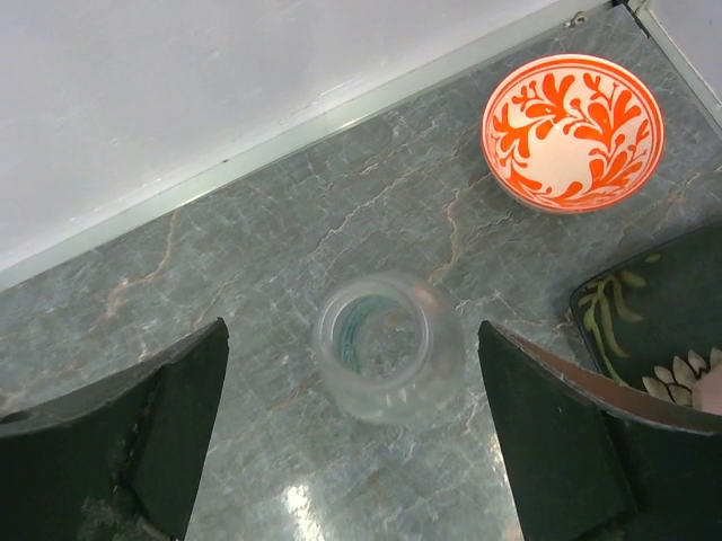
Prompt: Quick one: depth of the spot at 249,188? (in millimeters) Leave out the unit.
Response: 382

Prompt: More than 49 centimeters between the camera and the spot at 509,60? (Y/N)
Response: N

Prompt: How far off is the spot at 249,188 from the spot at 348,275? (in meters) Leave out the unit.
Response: 0.118

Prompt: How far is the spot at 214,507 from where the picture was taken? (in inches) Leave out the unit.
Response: 12.9

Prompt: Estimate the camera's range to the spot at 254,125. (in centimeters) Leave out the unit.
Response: 38.2

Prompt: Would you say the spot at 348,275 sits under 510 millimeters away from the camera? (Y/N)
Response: Y

